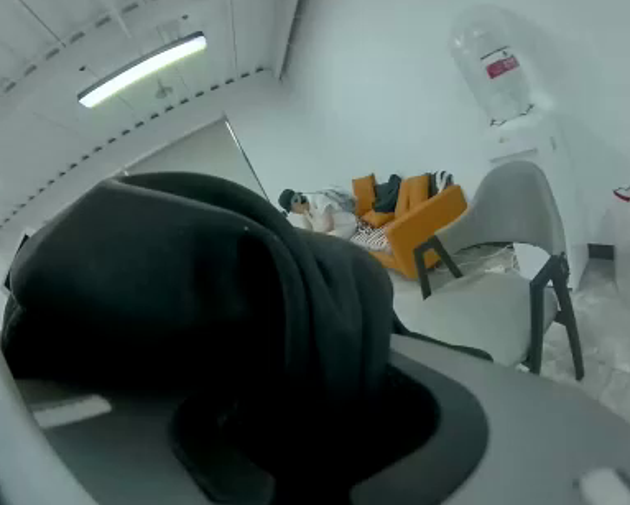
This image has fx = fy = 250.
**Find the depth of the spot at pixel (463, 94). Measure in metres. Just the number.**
1.2

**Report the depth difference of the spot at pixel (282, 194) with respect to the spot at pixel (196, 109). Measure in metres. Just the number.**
-0.8

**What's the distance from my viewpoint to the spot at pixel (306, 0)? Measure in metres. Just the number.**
1.8

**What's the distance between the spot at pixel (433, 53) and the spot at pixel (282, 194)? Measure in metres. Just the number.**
1.8

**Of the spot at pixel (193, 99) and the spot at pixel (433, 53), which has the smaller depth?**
spot at pixel (433, 53)

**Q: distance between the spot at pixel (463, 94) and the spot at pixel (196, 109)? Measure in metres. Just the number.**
3.7

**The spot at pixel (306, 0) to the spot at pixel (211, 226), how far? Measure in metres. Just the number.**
3.1

